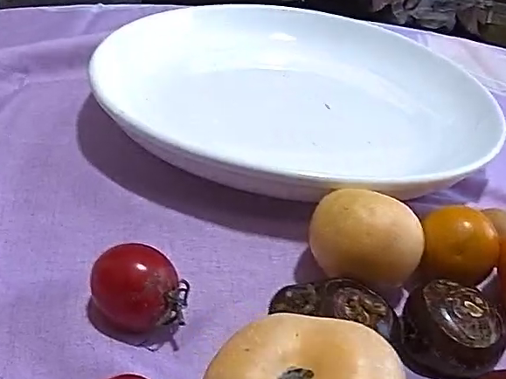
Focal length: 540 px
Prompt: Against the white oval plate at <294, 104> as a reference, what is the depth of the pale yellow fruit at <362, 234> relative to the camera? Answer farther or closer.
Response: Closer

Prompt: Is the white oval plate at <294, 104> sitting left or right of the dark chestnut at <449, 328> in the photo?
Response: Left

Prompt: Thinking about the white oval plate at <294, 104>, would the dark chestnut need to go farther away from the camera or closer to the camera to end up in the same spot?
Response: Farther

